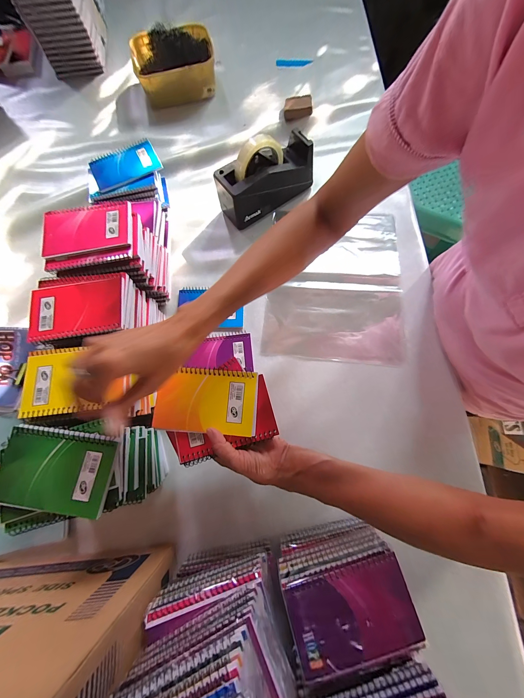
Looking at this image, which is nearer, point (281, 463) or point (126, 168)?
point (281, 463)

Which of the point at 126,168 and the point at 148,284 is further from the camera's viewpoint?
the point at 126,168

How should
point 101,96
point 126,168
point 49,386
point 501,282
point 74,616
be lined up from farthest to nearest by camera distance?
point 101,96
point 126,168
point 49,386
point 74,616
point 501,282

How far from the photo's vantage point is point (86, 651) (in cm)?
20.6

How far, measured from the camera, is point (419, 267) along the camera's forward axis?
50.1cm

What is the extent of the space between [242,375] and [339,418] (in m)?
0.210

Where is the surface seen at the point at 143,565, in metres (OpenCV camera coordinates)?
(-0.157, 0.286, 0.326)

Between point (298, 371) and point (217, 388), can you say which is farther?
point (298, 371)

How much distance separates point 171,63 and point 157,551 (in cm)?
106.1

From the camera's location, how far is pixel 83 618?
0.241m

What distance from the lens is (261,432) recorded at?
0.313 meters

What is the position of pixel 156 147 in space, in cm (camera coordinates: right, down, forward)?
(-26.3, -50.3, 61.6)

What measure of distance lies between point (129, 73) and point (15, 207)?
1.648ft

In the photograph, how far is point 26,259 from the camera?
530mm

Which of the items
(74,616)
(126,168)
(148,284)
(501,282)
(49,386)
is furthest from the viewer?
(126,168)

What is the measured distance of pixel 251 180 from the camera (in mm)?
460

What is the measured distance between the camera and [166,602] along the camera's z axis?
0.930 feet

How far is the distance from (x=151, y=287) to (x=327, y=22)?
3.348ft

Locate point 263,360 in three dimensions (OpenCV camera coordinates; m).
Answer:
(0.002, 0.021, 0.456)

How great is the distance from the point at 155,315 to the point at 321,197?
32.9cm

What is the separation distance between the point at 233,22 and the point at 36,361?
1.166 m

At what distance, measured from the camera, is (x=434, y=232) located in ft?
2.809

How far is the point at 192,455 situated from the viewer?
12.44 inches
